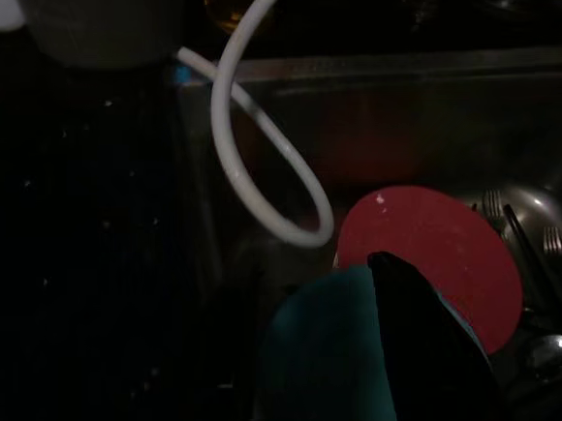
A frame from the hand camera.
Q1. Pixel (513, 369) — depth?
[A] 3295 mm [B] 1645 mm [C] 822 mm [D] 410 mm
A1. [D]

Q2. Estimate depth: pixel (512, 59).
[A] 1412 mm [B] 755 mm [C] 404 mm [D] 216 mm
A2. [C]

Q3. Tell me: pixel (185, 243) or pixel (3, 55), which is nearer the camera?
[A] pixel (185, 243) [B] pixel (3, 55)
A3. [A]

Q4. Tell me if pixel (482, 287) is nearer to the camera than 210 mm.
[A] No [B] Yes
A4. [A]

Q5. From the camera's point of view, is pixel (459, 181) or pixel (338, 85) farther away?
[A] pixel (459, 181) [B] pixel (338, 85)
A5. [A]

Q6. distance from pixel (459, 181) to pixel (338, 85)?
[A] 256 mm [B] 1134 mm [C] 539 mm
A6. [A]

Q7. Distance from pixel (3, 55) to pixel (512, 59)?
[A] 2139 mm [B] 460 mm [C] 213 mm [D] 992 mm
A7. [B]

